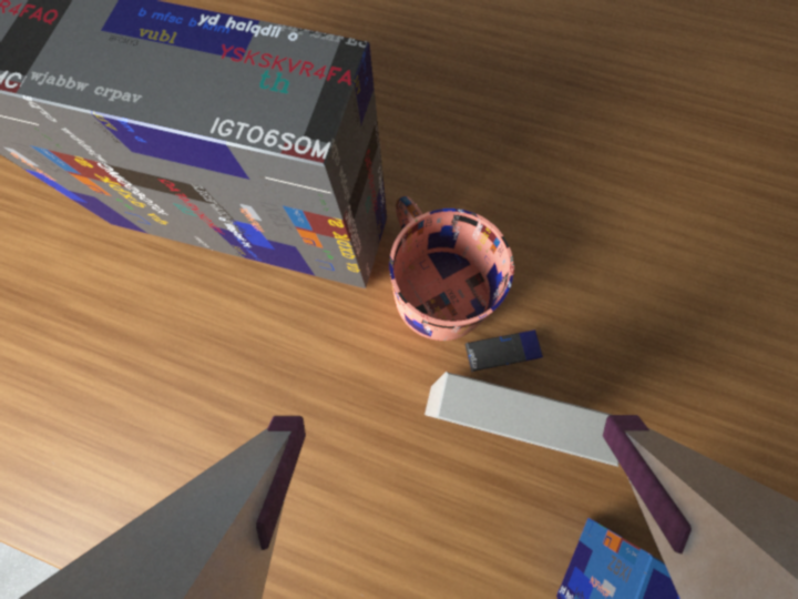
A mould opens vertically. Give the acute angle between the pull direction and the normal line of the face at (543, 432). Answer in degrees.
0
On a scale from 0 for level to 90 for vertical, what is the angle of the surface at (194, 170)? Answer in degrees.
90
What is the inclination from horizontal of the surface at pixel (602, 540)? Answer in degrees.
90
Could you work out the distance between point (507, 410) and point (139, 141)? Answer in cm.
20
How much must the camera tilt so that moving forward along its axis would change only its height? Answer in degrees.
15
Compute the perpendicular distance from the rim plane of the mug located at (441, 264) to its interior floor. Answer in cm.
6
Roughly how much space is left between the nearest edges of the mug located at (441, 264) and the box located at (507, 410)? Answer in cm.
3
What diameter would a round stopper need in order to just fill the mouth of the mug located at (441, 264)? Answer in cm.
7
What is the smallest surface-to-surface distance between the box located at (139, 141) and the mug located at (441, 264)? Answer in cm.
1
